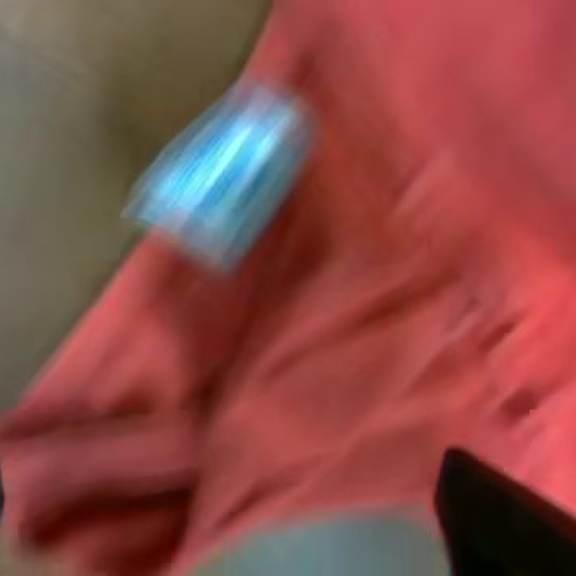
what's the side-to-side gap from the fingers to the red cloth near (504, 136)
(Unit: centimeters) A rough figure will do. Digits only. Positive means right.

+8

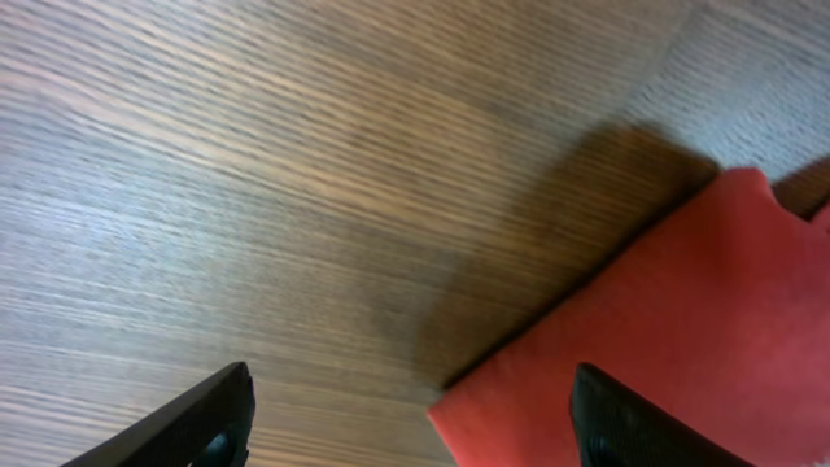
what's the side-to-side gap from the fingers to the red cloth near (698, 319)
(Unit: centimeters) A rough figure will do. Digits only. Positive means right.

+10

